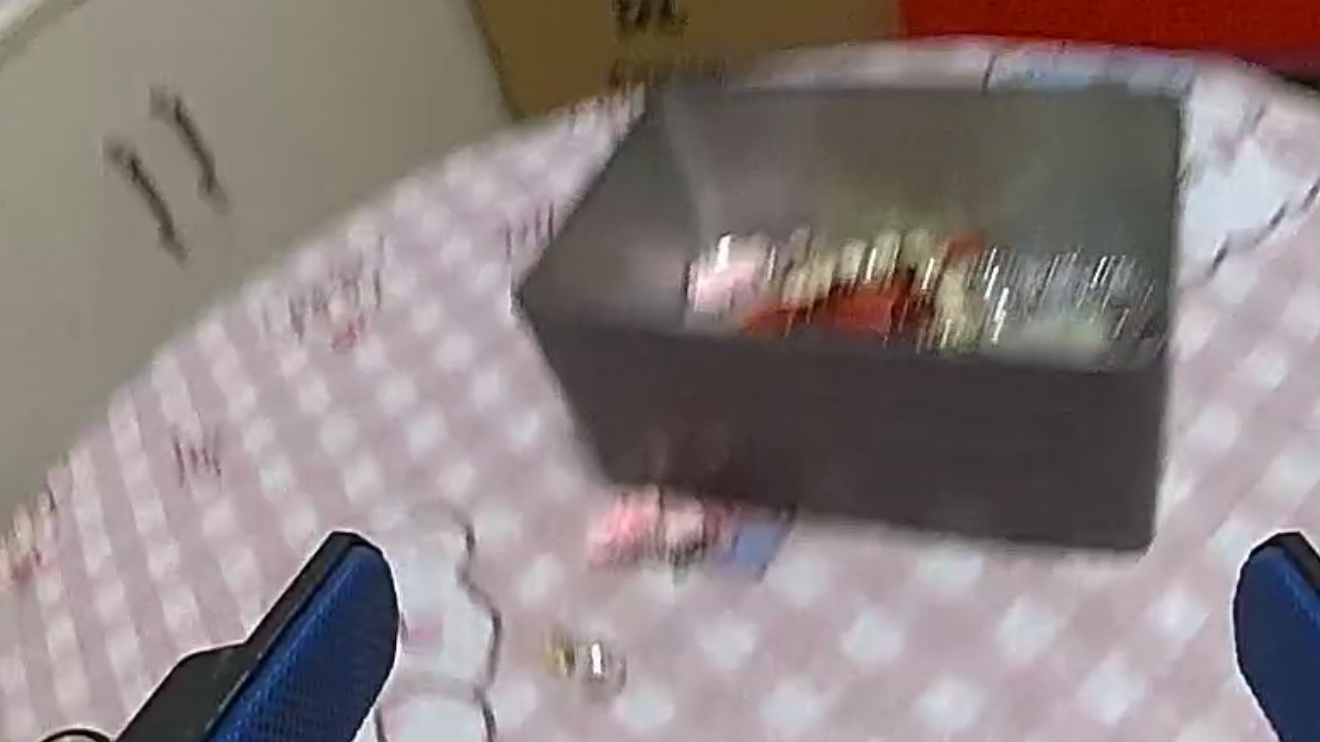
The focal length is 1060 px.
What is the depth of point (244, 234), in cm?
86.7
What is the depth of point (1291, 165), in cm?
30.5
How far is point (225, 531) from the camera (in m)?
0.277
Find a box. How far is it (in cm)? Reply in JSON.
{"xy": [868, 438], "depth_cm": 21.8}
